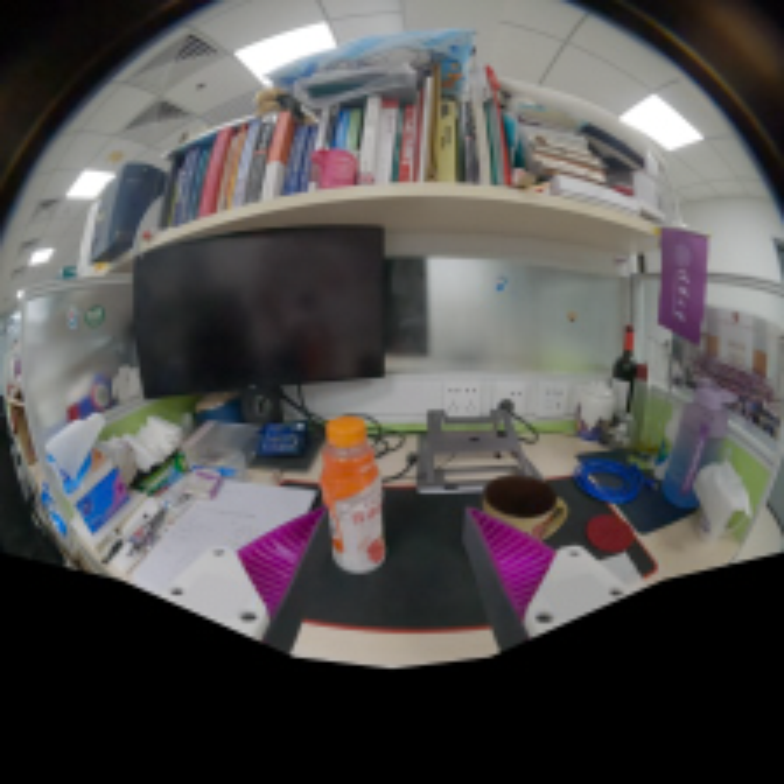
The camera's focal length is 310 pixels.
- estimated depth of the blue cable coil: 50cm.
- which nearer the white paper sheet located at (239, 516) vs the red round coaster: The red round coaster.
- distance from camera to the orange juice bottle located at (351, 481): 26cm.
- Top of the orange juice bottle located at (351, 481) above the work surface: 20cm.
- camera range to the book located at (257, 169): 43cm.
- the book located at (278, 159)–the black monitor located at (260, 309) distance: 31cm.
